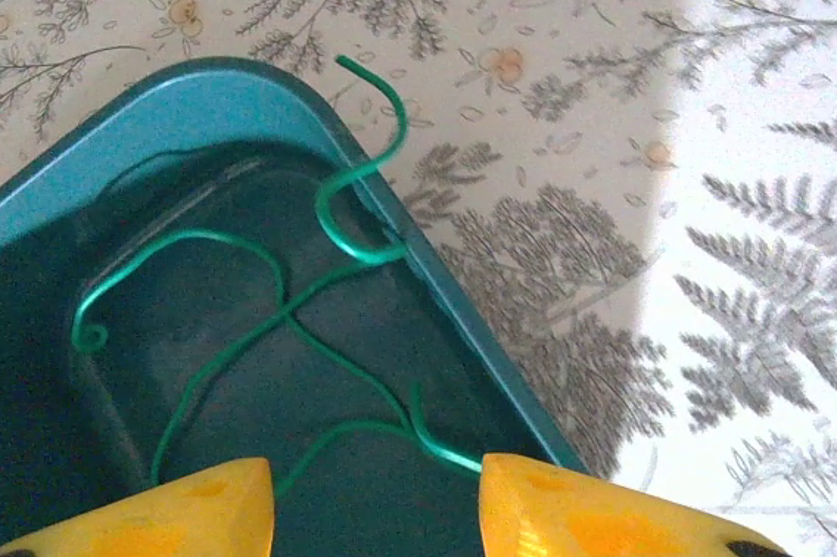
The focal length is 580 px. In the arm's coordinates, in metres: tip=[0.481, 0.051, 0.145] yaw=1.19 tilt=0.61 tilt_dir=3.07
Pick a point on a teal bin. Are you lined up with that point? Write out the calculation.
Teal bin: at (43, 429)
Going straight down, the gripper lands at: (441, 406)
Gap right in the image ≈ -0.145 m
Gap up in the image ≈ -0.006 m
Image right, in the arm's axes = (cos(yaw), sin(yaw)) = (cos(1.19), sin(1.19)) = (0.372, 0.928)
Image up, in the arm's axes = (-sin(yaw), cos(yaw)) = (-0.928, 0.372)
Move = gap right * image right + gap up * image up = -0.145 * (0.372, 0.928) + (-0.006) * (-0.928, 0.372) = (-0.048, -0.137) m
New position = tip + move = (0.481, 0.051) + (-0.048, -0.137) = (0.433, -0.086) m
Distance to move = sqrt((-0.048)^2 + (-0.137)^2) = 0.145 m
Lined up (within 0.02 m)? 0.145 >= 0.02, so no
